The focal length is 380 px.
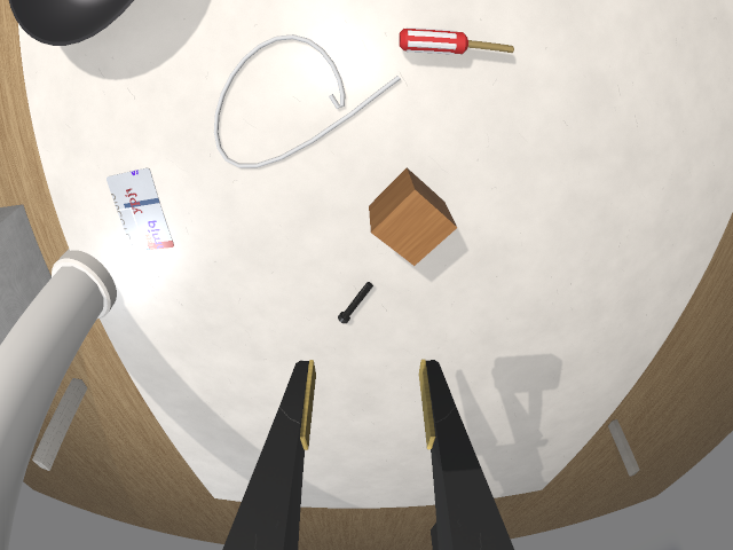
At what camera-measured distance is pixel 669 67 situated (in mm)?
236

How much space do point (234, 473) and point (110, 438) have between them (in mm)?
1901

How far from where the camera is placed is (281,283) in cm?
37.3

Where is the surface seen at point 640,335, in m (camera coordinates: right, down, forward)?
(0.408, 0.089, 0.449)

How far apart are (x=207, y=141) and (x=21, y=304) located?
127.2cm

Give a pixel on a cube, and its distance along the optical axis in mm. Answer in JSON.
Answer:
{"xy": [410, 218], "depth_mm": 280}

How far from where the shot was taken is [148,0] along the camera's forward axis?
0.675 feet

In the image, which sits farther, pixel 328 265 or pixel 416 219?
pixel 328 265

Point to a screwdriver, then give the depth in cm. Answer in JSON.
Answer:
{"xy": [443, 41], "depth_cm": 22.9}

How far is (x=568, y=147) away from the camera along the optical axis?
29.2 cm

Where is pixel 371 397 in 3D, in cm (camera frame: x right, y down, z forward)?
(0.7, 16.5, 49.0)

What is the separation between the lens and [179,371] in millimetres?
457

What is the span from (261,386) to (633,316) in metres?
0.520

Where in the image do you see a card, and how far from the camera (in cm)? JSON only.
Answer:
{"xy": [140, 210], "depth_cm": 31.6}

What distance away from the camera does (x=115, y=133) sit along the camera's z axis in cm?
26.9

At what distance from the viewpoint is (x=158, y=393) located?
48.9 centimetres

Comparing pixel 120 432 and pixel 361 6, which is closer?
pixel 361 6

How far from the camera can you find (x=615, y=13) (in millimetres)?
215

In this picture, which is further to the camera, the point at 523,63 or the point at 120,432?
the point at 120,432

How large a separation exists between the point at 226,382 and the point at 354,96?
39.0cm

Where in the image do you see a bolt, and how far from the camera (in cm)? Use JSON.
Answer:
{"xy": [355, 303], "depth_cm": 37.9}
